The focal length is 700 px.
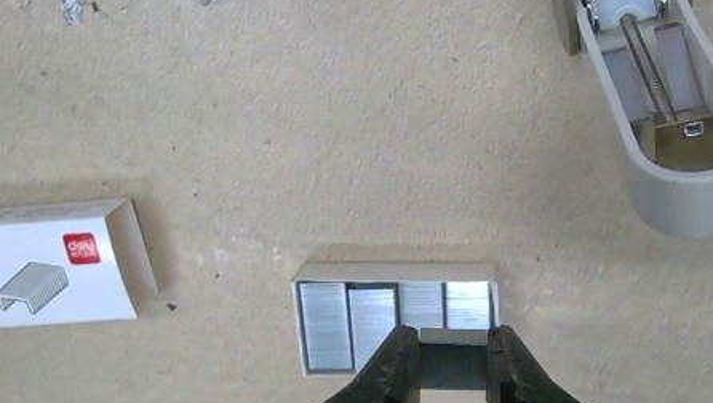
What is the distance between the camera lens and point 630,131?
118mm

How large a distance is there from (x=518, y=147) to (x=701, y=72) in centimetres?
5.7

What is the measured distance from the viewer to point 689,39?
5.27 inches

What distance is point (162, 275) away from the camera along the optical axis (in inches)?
8.24

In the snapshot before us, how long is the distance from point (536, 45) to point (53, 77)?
125mm

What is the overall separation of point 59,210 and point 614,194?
0.148 meters

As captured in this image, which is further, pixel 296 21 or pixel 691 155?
pixel 296 21

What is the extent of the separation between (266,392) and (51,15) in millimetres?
118

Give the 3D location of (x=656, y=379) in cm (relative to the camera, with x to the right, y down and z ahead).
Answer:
(8.9, 5.3, 19.3)

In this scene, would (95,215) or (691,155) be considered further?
(95,215)

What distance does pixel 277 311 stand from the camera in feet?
0.678

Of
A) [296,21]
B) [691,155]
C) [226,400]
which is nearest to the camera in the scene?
[691,155]

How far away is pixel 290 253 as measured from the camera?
0.200 meters

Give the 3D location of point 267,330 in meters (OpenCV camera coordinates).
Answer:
(-0.026, 0.038, 0.209)

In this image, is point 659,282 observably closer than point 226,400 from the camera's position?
Yes

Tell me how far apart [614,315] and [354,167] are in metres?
0.085

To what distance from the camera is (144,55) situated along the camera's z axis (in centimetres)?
19.1

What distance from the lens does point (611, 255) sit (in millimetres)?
185

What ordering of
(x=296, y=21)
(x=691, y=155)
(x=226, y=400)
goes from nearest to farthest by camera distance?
(x=691, y=155) < (x=296, y=21) < (x=226, y=400)

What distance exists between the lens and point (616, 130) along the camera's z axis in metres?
0.123

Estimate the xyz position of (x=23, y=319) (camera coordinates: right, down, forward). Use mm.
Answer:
(-90, 33, 202)

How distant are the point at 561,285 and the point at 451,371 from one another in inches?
2.21

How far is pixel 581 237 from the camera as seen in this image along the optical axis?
185 mm
